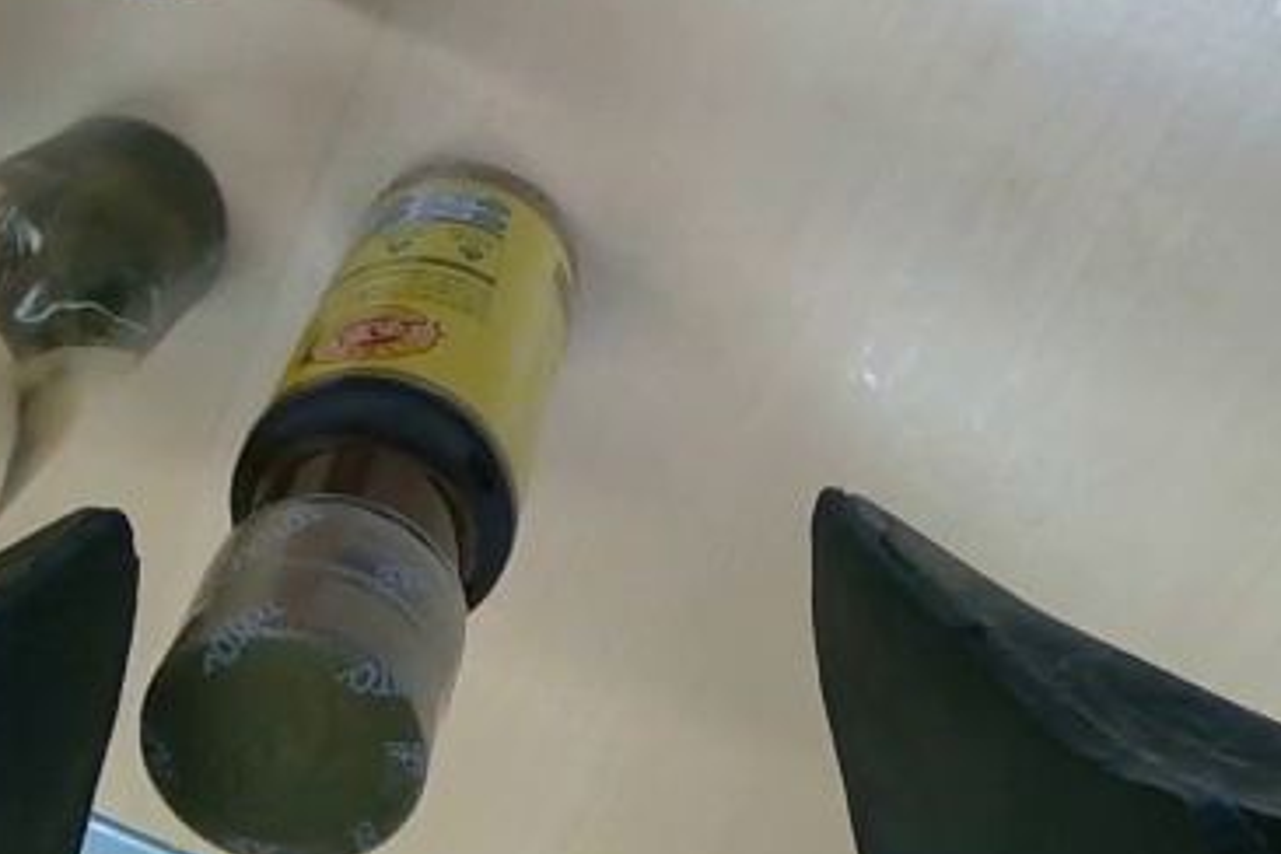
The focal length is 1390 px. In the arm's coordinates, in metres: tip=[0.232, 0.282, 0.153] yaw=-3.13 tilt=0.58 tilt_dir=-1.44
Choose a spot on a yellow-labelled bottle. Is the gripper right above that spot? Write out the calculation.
Yellow-labelled bottle: pixel (355, 558)
Where the gripper would land: (479, 498)
Error right in the picture ~ -0.010 m
Error up in the picture ~ 0.002 m
Picture right, in the arm's axes = (cos(yaw), sin(yaw)) = (cos(-3.13), sin(-3.13)) = (-1.000, -0.012)
Picture up, in the arm's axes = (-sin(yaw), cos(yaw)) = (0.012, -1.000)
Move = error right * picture right + error up * picture up = -0.010 * (-1.000, -0.012) + 0.002 * (0.012, -1.000) = (0.010, -0.002) m
Target = tip + move = (0.232, 0.282) + (0.010, -0.002) = (0.242, 0.280) m
Distance to move = sqrt(0.010**2 + (-0.002)**2) = 0.010 m
Lined up (within 0.02 m)? 0.010 < 0.02, so yes
